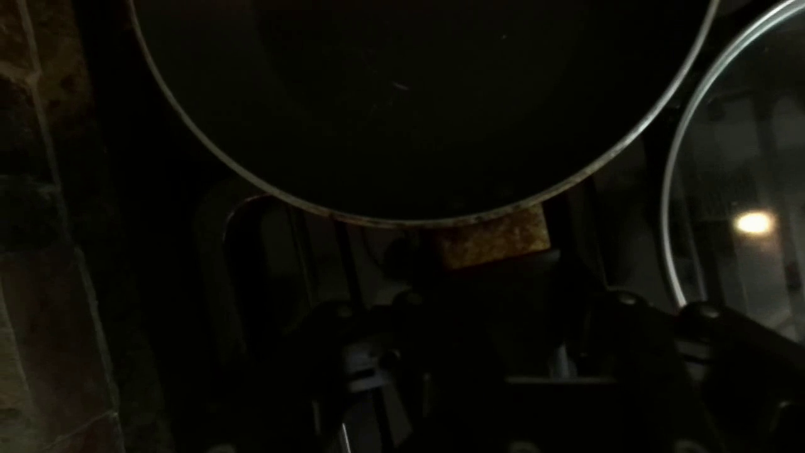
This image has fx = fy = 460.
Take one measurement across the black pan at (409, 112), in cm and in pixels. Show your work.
Actual size ≈ 15.0 cm
Edges: (179, 112), (656, 112)
Size in the image = 656 − 179 = 477 px
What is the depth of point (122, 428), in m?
0.274
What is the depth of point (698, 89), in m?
0.183
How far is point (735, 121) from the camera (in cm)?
22.1
